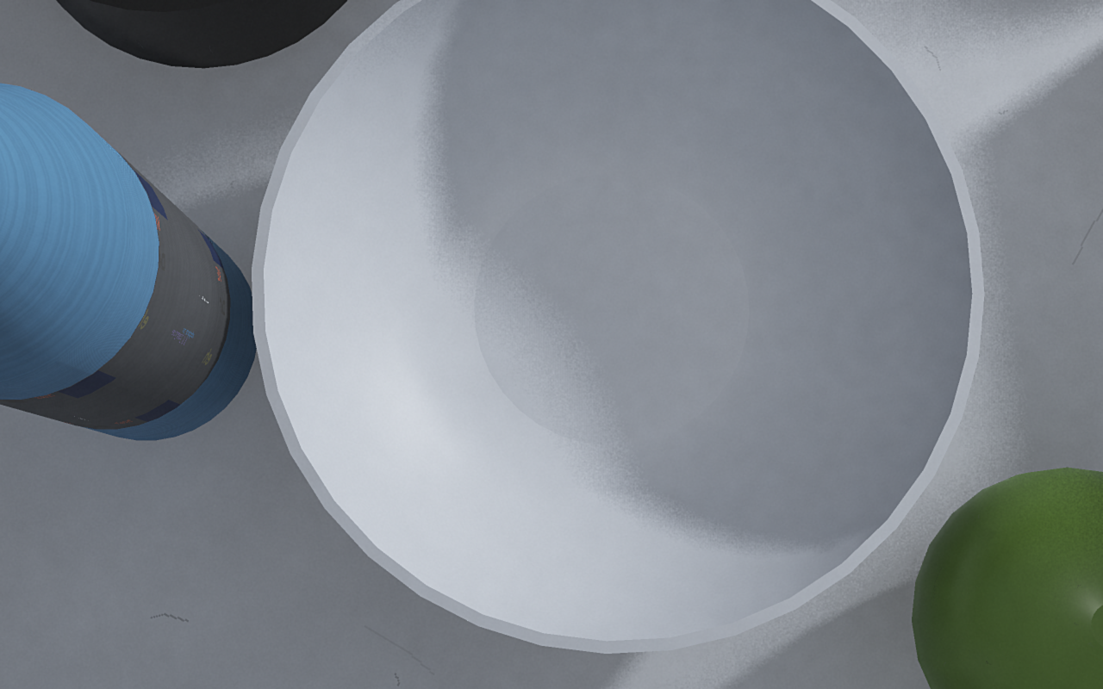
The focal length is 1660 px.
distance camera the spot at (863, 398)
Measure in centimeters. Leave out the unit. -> 43.2
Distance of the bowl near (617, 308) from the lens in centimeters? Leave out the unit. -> 45.1
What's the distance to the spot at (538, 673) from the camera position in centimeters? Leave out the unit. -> 44.3
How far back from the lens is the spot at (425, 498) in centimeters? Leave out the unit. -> 42.7
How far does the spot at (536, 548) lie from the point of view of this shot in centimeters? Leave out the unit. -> 42.9
